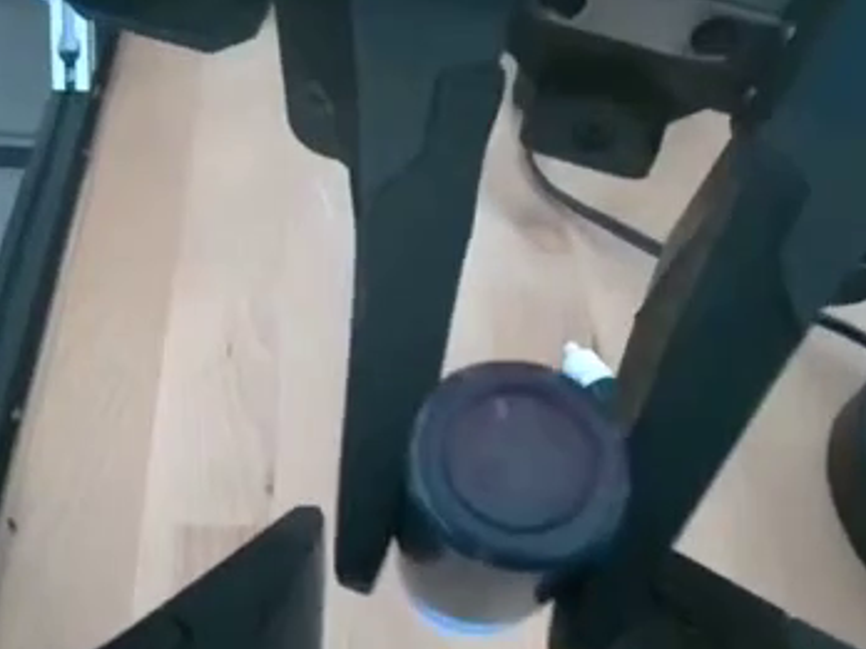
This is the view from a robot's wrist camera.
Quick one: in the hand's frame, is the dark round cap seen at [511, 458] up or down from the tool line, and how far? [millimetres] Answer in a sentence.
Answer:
I'd say 25 millimeters up.
